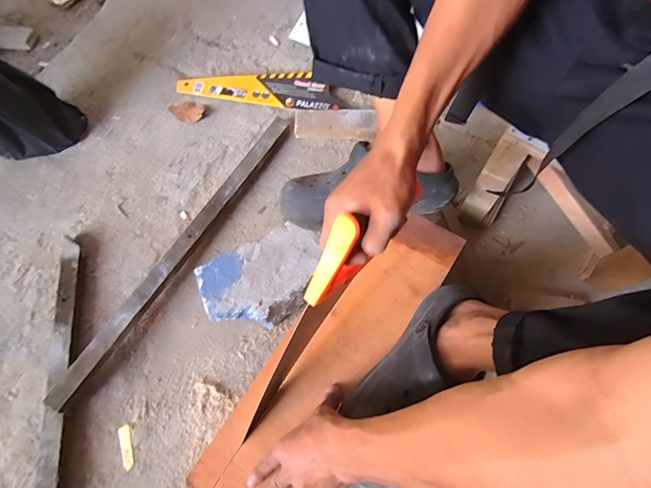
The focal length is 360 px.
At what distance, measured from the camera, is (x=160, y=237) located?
64.9 centimetres

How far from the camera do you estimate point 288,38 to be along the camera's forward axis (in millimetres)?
841

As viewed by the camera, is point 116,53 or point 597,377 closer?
point 597,377

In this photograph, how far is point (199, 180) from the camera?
694 millimetres

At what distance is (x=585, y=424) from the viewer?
154 mm

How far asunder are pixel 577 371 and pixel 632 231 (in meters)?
0.212

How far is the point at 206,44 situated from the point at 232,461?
82.8 centimetres

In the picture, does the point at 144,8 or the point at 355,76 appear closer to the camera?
the point at 355,76

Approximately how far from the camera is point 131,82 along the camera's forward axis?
782mm

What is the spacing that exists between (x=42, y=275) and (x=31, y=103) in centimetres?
29.7

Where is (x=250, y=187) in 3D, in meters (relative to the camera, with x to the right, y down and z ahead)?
(-0.138, -0.105, 0.680)

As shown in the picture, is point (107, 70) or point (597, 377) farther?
point (107, 70)

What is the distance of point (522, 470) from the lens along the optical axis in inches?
6.50

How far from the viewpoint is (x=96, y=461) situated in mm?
514

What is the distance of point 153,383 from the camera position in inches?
21.89

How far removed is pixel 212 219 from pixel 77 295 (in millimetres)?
250

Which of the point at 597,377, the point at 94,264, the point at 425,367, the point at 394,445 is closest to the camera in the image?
the point at 597,377

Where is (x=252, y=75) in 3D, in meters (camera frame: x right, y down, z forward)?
(-0.154, -0.358, 0.789)

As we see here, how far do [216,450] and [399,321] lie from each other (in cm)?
28.8

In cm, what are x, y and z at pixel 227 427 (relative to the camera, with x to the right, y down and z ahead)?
(-12.3, 23.2, 45.0)

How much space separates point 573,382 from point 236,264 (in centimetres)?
45.8

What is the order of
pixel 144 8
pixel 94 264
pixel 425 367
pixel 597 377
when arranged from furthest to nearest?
pixel 144 8
pixel 94 264
pixel 425 367
pixel 597 377

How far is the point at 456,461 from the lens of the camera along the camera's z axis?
199mm
